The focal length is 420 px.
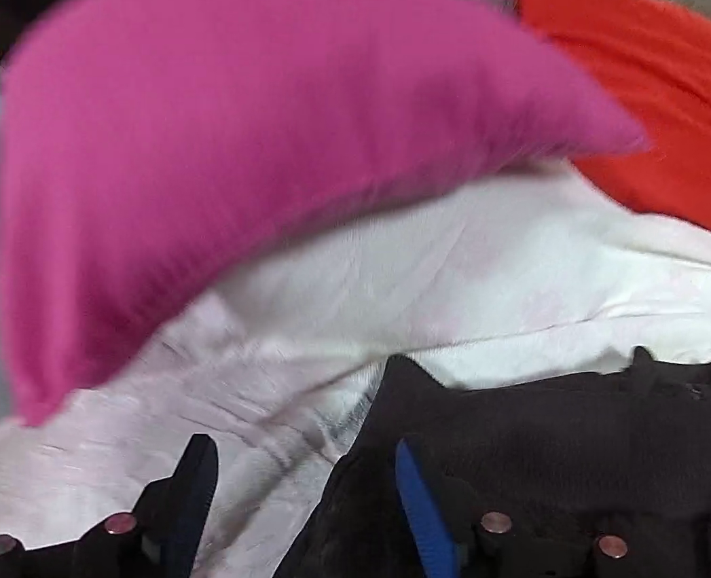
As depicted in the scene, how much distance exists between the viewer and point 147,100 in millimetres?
114

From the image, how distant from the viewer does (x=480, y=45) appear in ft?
0.545

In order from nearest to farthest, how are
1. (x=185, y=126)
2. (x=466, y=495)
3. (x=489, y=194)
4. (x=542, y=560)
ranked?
(x=542, y=560)
(x=466, y=495)
(x=185, y=126)
(x=489, y=194)

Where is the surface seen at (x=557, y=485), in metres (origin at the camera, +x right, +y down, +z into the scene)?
(0.090, 0.080, 0.150)

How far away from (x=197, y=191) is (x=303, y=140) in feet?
0.126

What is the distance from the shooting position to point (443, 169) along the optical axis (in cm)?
18.0

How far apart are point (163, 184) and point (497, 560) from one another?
13.1cm

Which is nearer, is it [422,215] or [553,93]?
[553,93]

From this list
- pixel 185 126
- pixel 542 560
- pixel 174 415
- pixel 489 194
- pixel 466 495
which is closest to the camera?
pixel 542 560

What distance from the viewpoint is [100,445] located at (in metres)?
0.192

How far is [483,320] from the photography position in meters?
0.235

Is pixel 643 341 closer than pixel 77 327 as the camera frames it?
No

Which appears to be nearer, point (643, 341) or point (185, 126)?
point (185, 126)

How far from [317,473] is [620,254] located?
27.1 centimetres

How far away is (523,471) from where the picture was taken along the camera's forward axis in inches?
6.15

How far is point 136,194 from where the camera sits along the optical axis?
4.49 inches

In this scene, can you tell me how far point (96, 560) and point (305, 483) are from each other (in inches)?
5.52

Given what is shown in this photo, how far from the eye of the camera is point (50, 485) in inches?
6.58

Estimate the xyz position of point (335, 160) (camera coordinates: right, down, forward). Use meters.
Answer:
(-0.006, -0.045, 0.140)

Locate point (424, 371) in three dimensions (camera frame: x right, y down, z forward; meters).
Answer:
(0.037, 0.042, 0.215)

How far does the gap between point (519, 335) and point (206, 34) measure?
0.735ft

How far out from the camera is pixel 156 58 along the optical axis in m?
0.119

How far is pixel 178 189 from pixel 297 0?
0.098 meters
